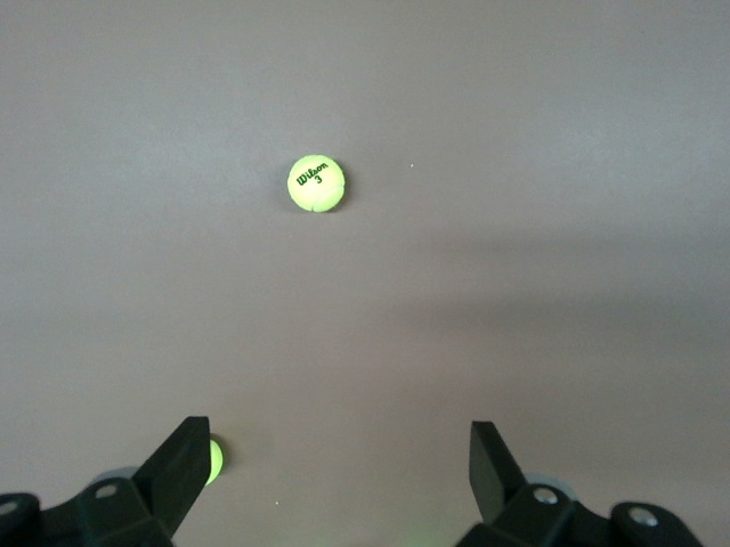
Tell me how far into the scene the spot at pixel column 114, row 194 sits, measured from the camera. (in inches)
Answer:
22.8 inches
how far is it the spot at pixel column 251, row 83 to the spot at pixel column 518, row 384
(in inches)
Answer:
21.2 inches
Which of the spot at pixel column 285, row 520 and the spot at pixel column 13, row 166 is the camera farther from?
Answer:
the spot at pixel column 285, row 520
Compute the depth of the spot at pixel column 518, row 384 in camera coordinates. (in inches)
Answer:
24.6 inches
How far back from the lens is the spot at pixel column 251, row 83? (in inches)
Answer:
21.7 inches
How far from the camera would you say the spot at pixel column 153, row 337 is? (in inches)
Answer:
24.3 inches
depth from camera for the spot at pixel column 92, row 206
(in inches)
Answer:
22.9 inches
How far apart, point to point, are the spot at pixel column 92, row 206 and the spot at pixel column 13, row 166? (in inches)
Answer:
4.4 inches
